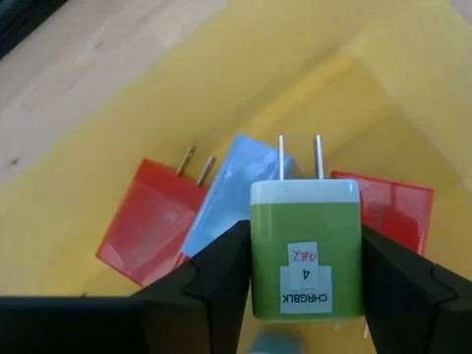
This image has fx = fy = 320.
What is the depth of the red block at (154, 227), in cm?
15.3
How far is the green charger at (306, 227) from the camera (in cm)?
9.1
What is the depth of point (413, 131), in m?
0.166
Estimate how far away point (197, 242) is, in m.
0.131
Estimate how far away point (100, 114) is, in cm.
19.7
